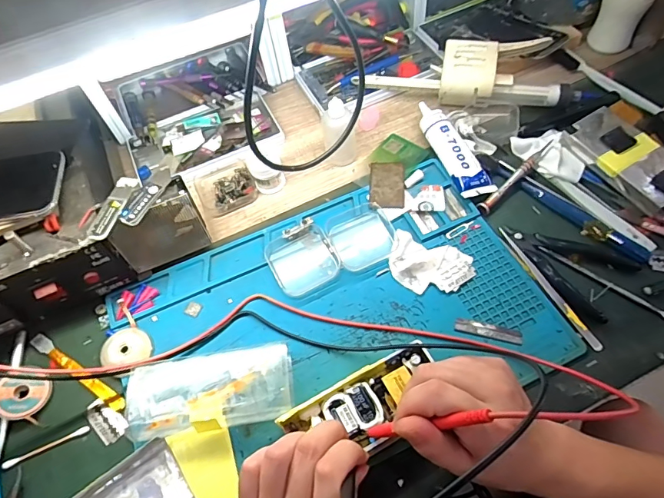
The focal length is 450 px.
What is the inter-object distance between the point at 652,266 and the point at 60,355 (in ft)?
1.83

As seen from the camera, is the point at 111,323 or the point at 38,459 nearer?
the point at 38,459

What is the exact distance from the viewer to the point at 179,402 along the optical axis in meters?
0.36

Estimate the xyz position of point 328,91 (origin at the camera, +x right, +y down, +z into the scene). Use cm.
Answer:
(-0.4, -20.1, 56.8)

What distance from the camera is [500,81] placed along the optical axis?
1.699 feet

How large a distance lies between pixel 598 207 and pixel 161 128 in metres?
0.51

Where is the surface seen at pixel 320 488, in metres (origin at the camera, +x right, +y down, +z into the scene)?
(-0.007, 0.144, 0.267)

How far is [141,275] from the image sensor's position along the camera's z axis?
0.45m

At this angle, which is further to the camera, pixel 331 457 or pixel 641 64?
pixel 641 64

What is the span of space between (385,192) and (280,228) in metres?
0.12

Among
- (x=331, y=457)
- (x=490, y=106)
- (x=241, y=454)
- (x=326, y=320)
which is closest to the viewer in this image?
(x=331, y=457)

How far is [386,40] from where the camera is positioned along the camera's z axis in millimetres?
586

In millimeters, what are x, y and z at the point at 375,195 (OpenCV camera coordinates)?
(46, -57, 476)

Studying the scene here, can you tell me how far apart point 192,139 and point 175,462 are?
0.36 metres

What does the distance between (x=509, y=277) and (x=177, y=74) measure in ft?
1.63

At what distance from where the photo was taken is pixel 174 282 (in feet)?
1.47

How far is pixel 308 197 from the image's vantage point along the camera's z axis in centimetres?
49.3

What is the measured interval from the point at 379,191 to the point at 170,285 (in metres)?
0.24

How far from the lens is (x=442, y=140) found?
48.9 centimetres

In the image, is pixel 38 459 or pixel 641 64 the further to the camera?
pixel 641 64

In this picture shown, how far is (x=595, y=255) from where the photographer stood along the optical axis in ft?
1.38

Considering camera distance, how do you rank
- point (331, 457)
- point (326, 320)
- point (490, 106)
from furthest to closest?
point (490, 106), point (326, 320), point (331, 457)

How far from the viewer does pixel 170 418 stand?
351mm
